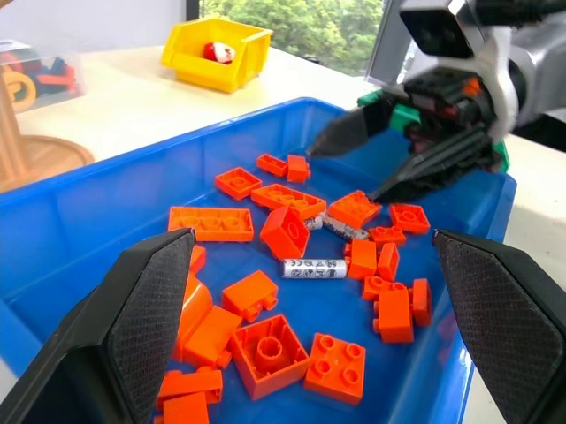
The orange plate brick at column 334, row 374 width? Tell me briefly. The orange plate brick at column 334, row 374 has a width of 1.2 inches.
